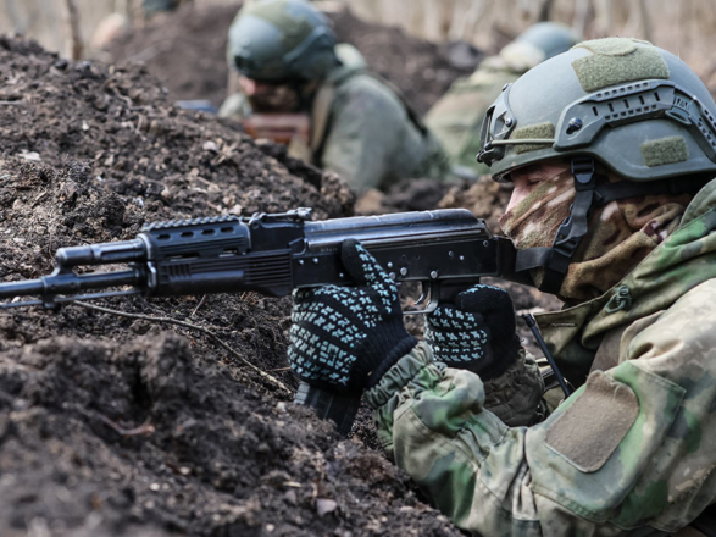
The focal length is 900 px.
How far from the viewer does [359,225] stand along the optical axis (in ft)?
10.2

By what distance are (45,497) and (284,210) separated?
3039mm

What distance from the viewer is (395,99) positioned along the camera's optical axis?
9397 millimetres

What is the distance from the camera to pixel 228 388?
9.07 ft

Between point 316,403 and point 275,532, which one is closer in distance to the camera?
point 275,532

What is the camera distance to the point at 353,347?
2822 millimetres

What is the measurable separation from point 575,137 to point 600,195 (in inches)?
8.4

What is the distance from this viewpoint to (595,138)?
304 centimetres

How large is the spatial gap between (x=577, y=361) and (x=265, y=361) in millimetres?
1156

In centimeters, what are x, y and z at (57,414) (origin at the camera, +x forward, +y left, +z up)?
(222, 74, -36)

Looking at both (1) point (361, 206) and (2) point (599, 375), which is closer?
(2) point (599, 375)

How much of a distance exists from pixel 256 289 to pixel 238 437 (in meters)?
0.53

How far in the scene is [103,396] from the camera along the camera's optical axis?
2.40 meters

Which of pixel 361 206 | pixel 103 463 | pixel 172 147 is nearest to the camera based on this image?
pixel 103 463

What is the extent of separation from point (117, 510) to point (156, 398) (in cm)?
54

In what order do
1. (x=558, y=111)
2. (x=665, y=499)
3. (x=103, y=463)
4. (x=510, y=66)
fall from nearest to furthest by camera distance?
(x=103, y=463), (x=665, y=499), (x=558, y=111), (x=510, y=66)

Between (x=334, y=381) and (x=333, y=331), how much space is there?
17 cm

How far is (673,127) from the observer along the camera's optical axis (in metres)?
3.04

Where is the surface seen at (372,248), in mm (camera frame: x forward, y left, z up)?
(3088, -50, 69)

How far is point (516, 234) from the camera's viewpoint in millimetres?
3290

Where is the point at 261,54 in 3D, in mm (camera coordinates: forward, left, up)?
(8790, 942, 2091)

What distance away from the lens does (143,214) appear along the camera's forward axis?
12.8 feet

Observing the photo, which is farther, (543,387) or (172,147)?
(172,147)
